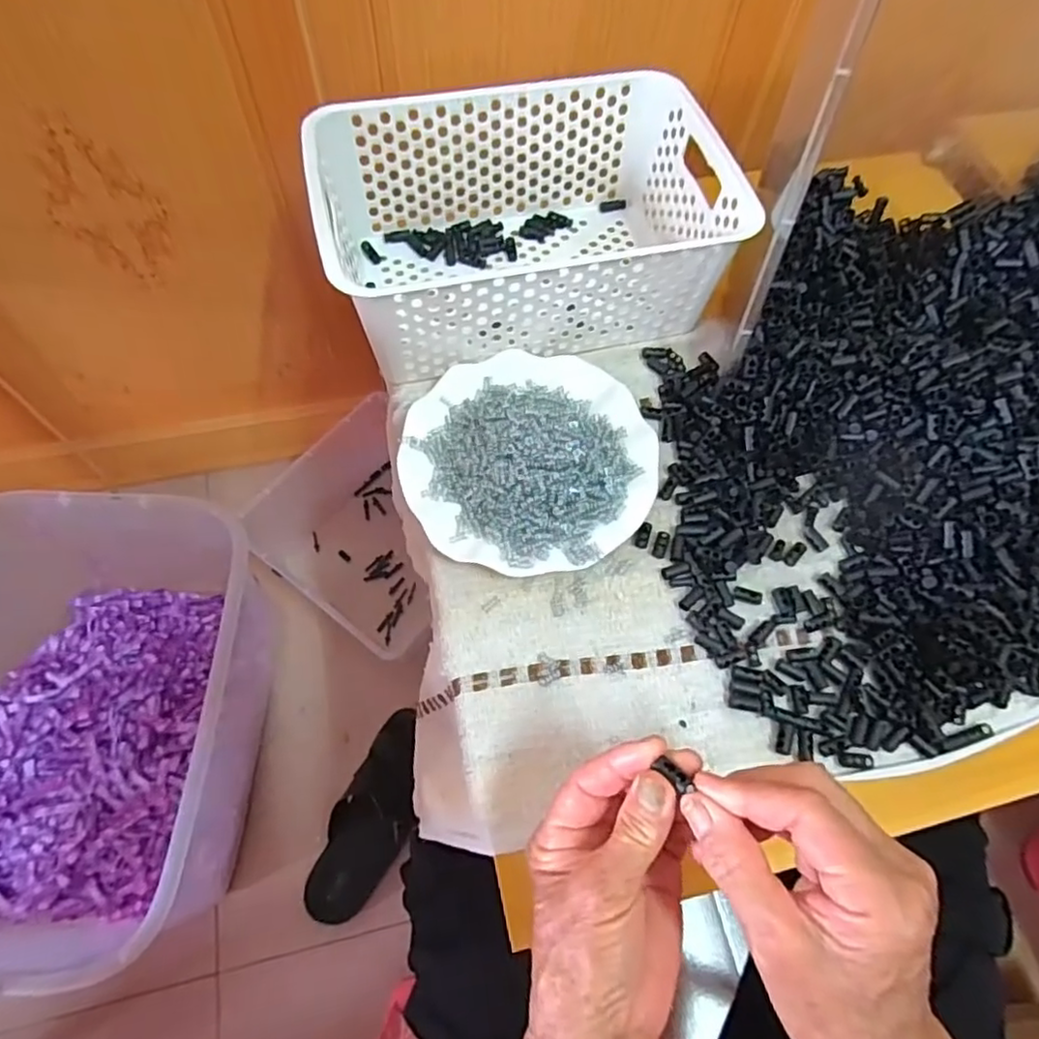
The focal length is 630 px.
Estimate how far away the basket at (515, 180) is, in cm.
51.8
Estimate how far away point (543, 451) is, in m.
0.43
